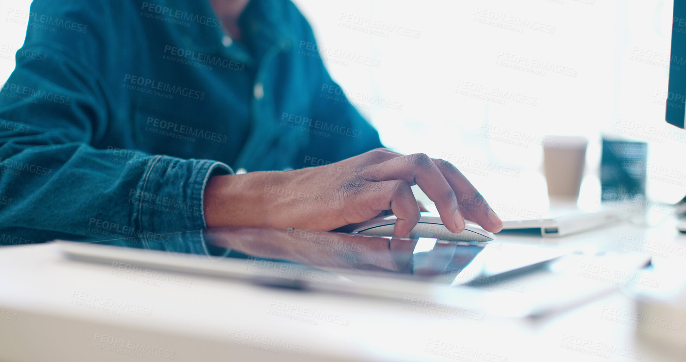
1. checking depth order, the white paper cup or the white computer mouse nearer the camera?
the white computer mouse
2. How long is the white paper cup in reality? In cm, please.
9.9 cm
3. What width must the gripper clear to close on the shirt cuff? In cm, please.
6.5 cm
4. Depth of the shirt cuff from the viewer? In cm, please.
36.9 cm
